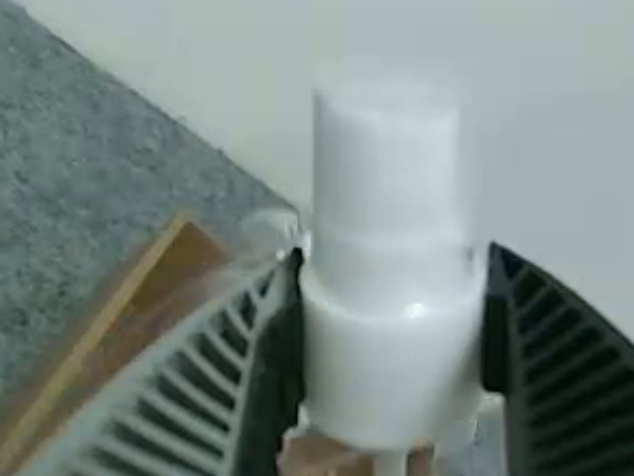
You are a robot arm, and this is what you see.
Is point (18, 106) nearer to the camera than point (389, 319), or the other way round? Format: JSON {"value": "point (389, 319)"}
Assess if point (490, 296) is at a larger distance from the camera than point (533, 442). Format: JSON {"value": true}
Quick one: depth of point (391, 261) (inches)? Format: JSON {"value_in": 4.7}
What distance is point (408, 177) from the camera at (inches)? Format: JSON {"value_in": 4.5}
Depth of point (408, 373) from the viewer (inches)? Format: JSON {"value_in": 4.9}
